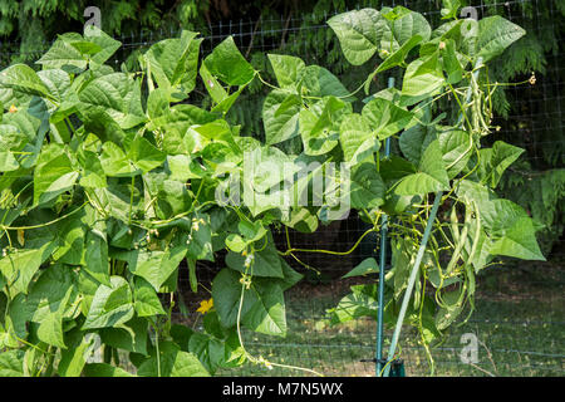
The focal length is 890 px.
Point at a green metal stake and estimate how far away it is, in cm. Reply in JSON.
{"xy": [418, 256], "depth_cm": 140.7}
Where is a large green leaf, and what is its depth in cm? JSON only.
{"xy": [252, 305], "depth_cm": 146.2}
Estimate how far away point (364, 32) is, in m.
1.420
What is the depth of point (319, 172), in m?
1.376
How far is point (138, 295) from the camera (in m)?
1.405
